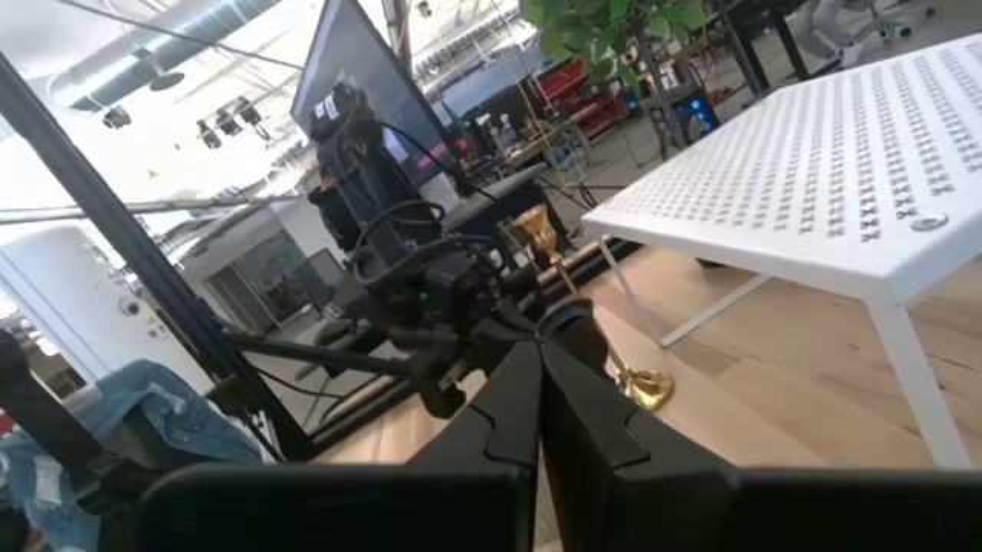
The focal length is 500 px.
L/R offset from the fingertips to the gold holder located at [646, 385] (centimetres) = 13 right
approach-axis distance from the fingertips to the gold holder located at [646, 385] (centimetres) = 30
